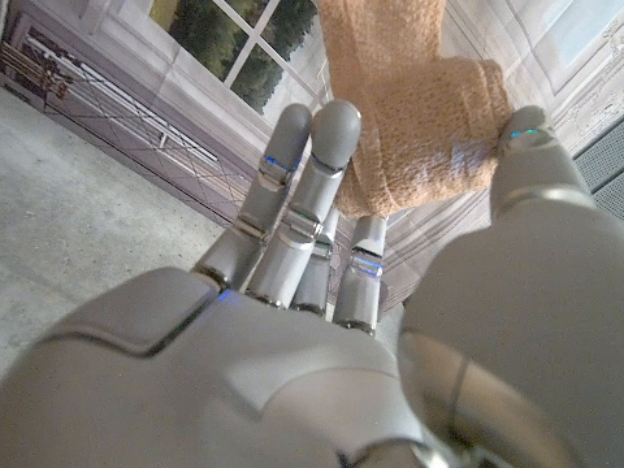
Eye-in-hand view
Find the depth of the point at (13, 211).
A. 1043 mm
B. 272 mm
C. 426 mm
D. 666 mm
C
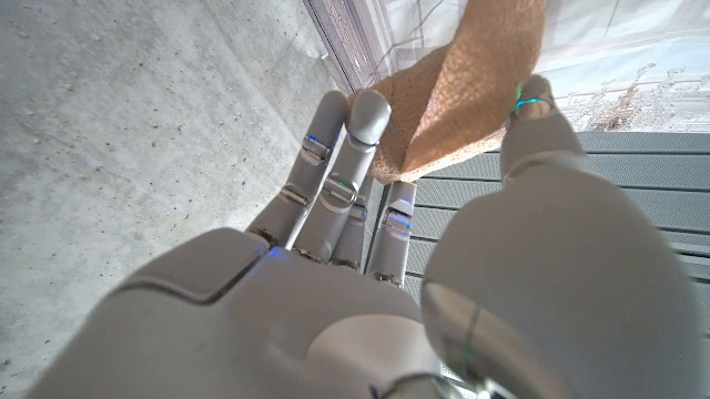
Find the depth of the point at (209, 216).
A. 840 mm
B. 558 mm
B
